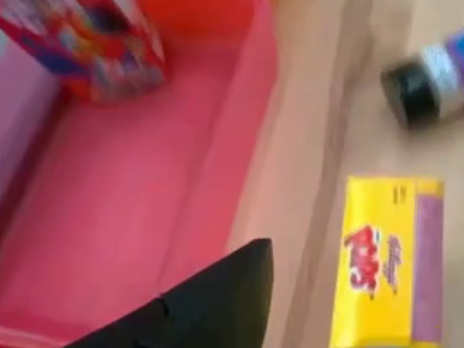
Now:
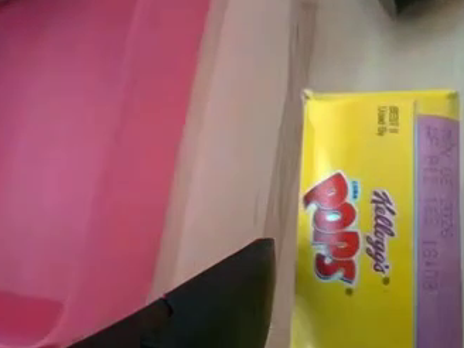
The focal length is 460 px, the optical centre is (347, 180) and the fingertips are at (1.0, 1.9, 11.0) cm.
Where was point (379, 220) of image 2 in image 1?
[392, 253]
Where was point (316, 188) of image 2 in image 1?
[353, 233]
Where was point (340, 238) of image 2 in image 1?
[367, 264]
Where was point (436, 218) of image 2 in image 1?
[427, 255]
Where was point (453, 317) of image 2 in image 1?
[436, 319]
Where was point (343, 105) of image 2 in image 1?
[371, 183]
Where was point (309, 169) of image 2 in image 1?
[349, 221]
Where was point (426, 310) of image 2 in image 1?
[419, 311]
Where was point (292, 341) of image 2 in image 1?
[332, 330]
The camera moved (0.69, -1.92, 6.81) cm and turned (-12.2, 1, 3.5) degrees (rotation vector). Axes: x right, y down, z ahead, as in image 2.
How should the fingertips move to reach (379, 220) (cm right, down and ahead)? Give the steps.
Match in image 1: (392, 253)
Lens distortion: small
With the camera's turn undone = (392, 253) rotated by (12.2, -1, -3.5) degrees = (385, 152)
Shift in y = 152 - 220 = -68 px
Pixels from centre = 152 - 180 = -28 px
Depth = (focal length · move down - pixels from centre · move ahead) / shift = (460 · (-1.92) - (-28) · 6.81) / (-68) = (-883.2 - (-190.68)) / (-68) = -692.52 / (-68) = 10.2 cm
Right of the camera = (x - centre x) · depth / focal length = (379 - 347) · 10.2 / 460 = 0.7 cm
Down from the camera = (y - centre y) · depth / focal length = (220 - 180) · 10.2 / 460 = 0.9 cm
Offset = (right, down, depth) - fingertips = (0.7, 0.9, 10.2) - (1.0, 1.9, 11.0) = (-0.3, -1.0, -0.8) cm
Would the fingertips close on that exact spot? maybe
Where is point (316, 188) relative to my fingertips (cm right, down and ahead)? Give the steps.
Match in image 1: (353, 233)
Lens distortion: small
With the camera's turn undone = (353, 233) rotated by (12.2, -1, -3.5) degrees = (345, 135)
Shift in y = 135 - 188 = -53 px
Pixels from centre = 135 - 180 = -45 px
Depth = (focal length · move down - pixels from centre · move ahead) / shift = (460 · (-1.92) - (-45) · 6.81) / (-53) = (-883.2 - (-306.45)) / (-53) = -576.75 / (-53) = 10.9 cm
Right of the camera = (x - centre x) · depth / focal length = (316 - 347) · 10.9 / 460 = -0.7 cm
Down from the camera = (y - centre y) · depth / focal length = (188 - 180) · 10.9 / 460 = 0.2 cm
Offset = (right, down, depth) - fingertips = (-0.7, 0.2, 10.9) - (1.0, 1.9, 11.0) = (-1.7, -1.7, -0.1) cm
Would the fingertips close on that exact spot? maybe
